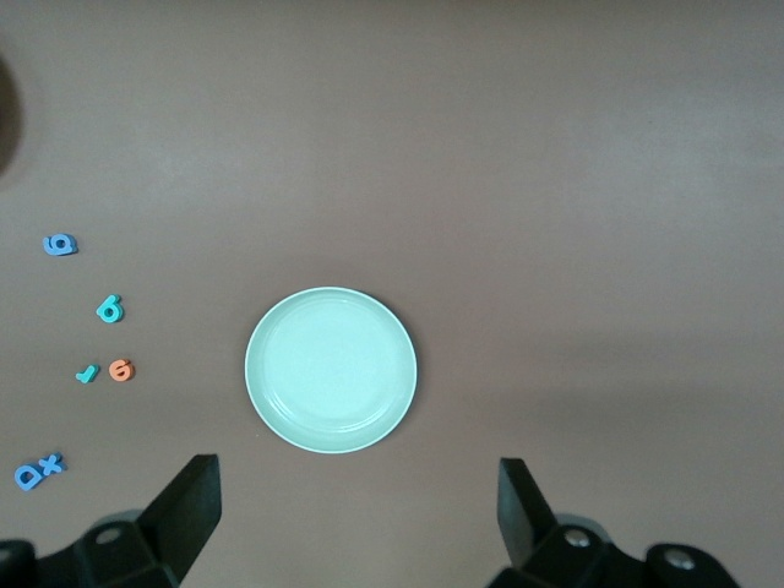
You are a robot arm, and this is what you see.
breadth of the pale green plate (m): 0.200
